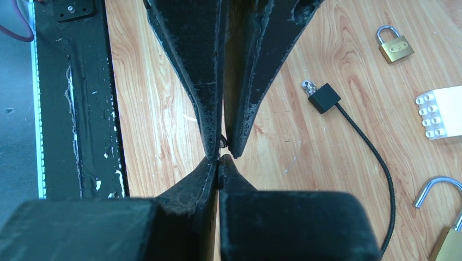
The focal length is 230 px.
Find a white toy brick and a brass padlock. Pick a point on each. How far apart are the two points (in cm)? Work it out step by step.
White toy brick: at (438, 103), depth ≈ 30.1 cm
Brass padlock: at (395, 49), depth ≈ 34.0 cm
Difference across the image ≈ 8.8 cm
Depth difference = 34.0 - 30.1 = 3.9 cm
Total distance = sqrt(difference across the image^2 + depth difference^2) = sqrt(8.8^2 + 3.9^2) = 9.6 cm
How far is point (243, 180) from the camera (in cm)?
9.8
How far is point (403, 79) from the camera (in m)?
0.342
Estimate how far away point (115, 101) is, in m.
0.368
